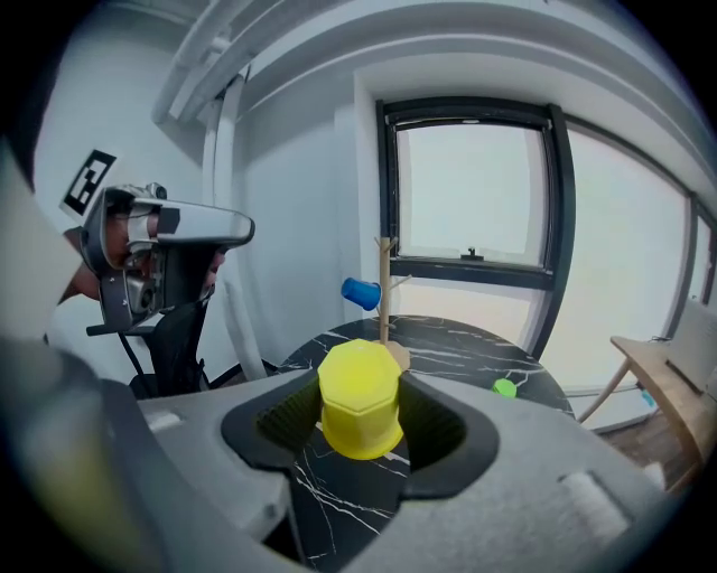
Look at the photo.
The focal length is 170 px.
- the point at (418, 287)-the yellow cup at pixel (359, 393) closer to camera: yellow cup at pixel (359, 393)
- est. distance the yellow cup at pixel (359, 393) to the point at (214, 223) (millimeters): 159
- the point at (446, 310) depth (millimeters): 901
